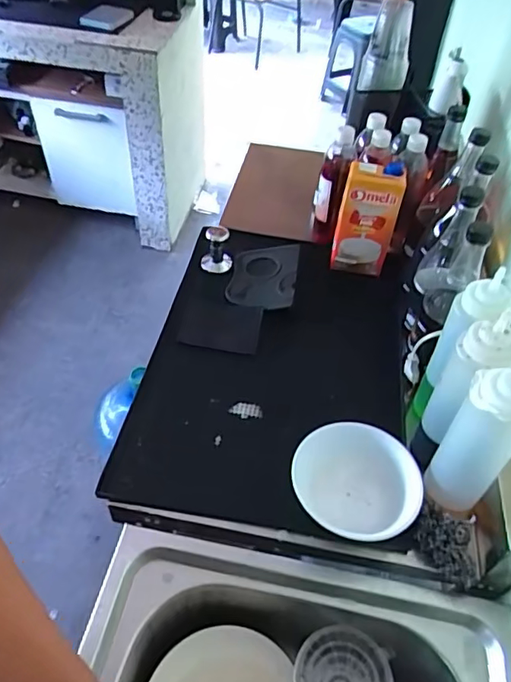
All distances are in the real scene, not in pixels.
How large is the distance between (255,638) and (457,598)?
259 mm

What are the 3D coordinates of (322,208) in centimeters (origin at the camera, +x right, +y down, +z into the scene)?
(13.2, -25.9, 104.1)

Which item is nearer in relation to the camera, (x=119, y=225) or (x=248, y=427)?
(x=248, y=427)

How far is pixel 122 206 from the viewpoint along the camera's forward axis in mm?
2365

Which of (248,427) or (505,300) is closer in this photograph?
(505,300)

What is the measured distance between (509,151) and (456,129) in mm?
127

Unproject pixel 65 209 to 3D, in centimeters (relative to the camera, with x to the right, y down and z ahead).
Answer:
(-92.0, -63.4, 257.2)

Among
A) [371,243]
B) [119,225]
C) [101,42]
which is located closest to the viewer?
[371,243]

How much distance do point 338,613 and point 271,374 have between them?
13.49 inches

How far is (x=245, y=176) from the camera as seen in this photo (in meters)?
1.47

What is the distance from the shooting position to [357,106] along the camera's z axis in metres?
1.08

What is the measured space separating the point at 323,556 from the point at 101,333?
1.52 meters

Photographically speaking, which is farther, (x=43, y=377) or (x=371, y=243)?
(x=43, y=377)

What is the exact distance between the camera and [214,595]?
2.230 feet

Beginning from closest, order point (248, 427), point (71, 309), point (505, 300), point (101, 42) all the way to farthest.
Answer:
point (505, 300) < point (248, 427) < point (101, 42) < point (71, 309)

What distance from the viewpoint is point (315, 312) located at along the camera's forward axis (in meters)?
0.90

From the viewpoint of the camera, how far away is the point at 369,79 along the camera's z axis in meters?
1.08

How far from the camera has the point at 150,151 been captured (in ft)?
6.71

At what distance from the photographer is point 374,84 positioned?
3.599 feet

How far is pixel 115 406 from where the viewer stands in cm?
131.5

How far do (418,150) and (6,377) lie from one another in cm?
157.8

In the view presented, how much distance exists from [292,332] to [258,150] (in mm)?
700

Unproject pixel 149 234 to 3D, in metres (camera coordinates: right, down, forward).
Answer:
(-0.473, -0.473, 2.377)
